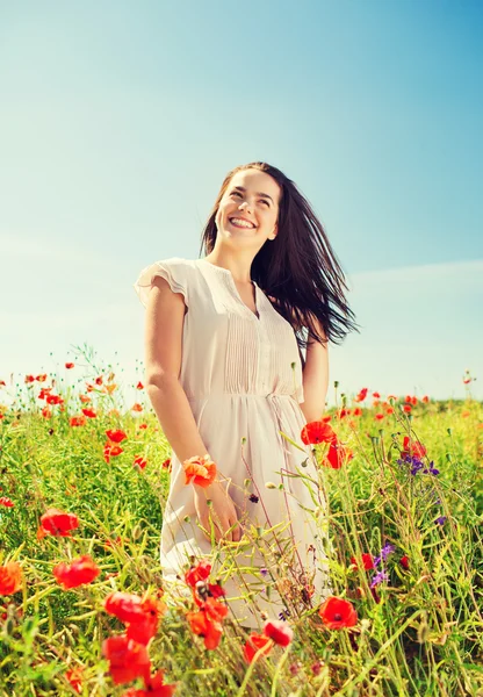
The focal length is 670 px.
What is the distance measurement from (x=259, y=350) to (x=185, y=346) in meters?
0.29

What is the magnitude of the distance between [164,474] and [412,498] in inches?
81.1

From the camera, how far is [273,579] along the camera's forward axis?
1.83 metres

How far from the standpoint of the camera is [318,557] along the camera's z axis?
232 centimetres

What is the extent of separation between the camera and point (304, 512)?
2.35m

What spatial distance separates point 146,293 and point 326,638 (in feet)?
4.81

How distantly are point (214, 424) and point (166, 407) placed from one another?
0.21m

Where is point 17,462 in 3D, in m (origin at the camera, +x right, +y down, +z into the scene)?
(-1.23, 0.63, 3.71)

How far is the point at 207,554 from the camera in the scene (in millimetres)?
2070

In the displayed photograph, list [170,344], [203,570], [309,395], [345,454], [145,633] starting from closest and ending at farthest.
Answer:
[145,633] → [203,570] → [345,454] → [170,344] → [309,395]

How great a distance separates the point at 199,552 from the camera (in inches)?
79.0

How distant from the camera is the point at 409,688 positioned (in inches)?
90.4

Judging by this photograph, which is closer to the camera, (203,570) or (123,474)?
(203,570)

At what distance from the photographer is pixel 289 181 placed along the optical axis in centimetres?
316

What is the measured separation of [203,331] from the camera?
95.8 inches

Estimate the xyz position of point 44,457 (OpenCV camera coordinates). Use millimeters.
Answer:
(-1201, 662, 4098)

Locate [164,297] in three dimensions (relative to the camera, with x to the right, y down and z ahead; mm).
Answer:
(-281, -184, 2447)

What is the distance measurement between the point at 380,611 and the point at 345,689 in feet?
0.74

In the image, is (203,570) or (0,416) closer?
(203,570)

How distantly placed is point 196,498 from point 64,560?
1.71ft

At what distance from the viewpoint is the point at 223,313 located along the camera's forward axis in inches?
97.6

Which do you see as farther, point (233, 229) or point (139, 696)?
point (233, 229)

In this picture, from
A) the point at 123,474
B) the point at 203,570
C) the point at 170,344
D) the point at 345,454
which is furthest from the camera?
the point at 123,474
